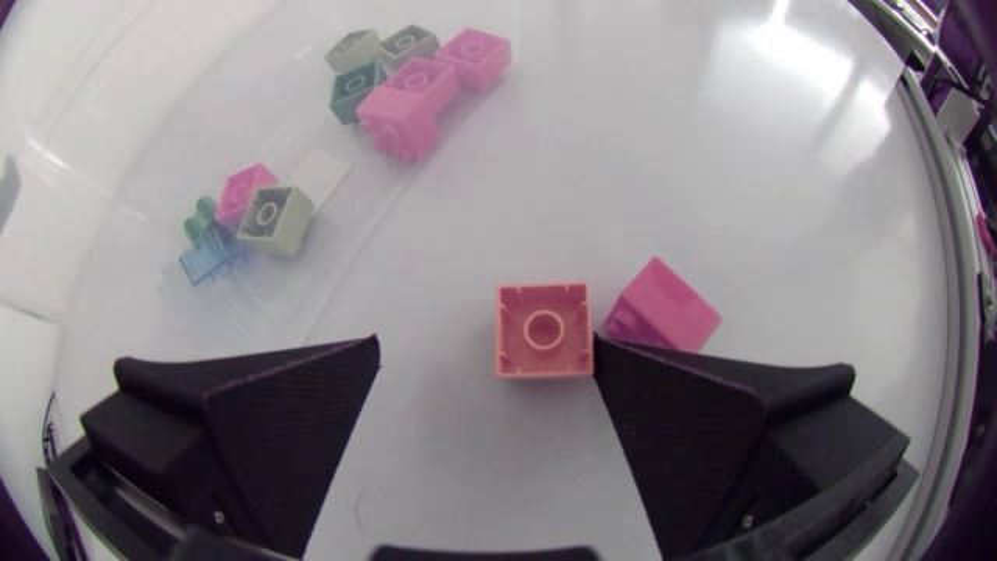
**Am I right that the pink square brick @ (541, 310) is wider than 1.4 cm? (Y/N)**
Y.

**Compute the depth of the pink square brick @ (541, 310) in camera coordinates.**
Roughly 11.5 cm from the viewpoint.

